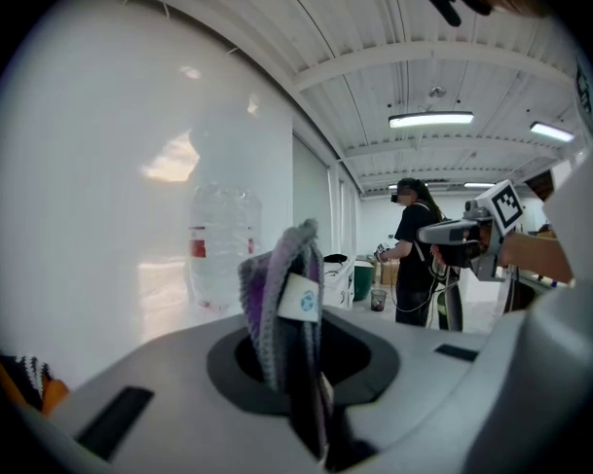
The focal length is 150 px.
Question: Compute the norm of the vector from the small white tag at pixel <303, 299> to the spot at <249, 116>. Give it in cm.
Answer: They're about 133.6 centimetres apart.

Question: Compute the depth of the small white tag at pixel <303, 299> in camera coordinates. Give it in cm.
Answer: 7.2 centimetres, roughly.

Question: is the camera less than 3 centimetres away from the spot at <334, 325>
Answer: no

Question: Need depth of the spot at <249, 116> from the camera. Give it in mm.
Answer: I'd estimate 918 millimetres.

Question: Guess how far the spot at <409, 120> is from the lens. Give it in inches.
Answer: That's 45.6 inches.

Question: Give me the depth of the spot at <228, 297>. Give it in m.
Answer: The spot at <228, 297> sits about 0.454 metres away.

